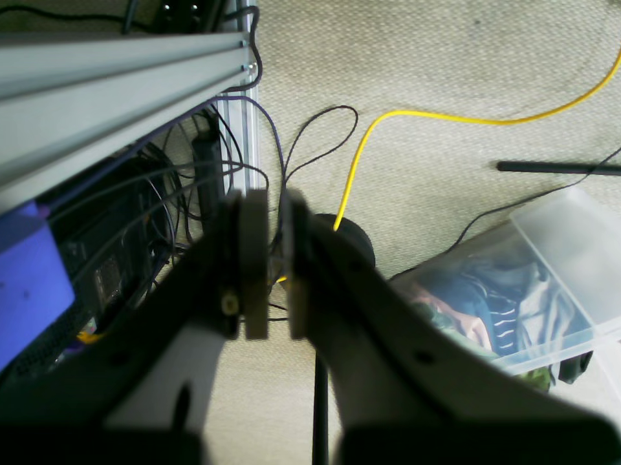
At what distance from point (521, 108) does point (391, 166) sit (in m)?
0.211

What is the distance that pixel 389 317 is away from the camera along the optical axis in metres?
0.069

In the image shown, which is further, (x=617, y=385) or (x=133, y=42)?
(x=617, y=385)

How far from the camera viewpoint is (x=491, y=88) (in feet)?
1.891

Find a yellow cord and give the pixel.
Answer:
(480,121)

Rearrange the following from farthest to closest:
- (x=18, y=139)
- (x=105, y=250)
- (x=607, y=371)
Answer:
1. (x=607, y=371)
2. (x=105, y=250)
3. (x=18, y=139)

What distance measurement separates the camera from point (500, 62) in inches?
21.92

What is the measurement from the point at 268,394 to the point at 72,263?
72.4cm

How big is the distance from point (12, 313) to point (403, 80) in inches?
22.85

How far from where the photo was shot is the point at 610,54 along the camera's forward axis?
552 millimetres

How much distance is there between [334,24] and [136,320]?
57.0 centimetres

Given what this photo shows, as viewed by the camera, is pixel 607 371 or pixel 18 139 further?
pixel 607 371

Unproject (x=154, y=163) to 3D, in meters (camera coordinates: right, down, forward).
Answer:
(-0.290, -0.129, 0.630)

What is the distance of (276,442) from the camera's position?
3.694 ft

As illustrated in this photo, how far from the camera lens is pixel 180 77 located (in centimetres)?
28.7

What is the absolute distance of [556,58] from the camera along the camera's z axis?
0.554 m

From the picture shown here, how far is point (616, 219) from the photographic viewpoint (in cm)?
58.6

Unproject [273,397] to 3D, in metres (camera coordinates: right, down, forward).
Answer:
(-0.109, 0.471, 1.004)
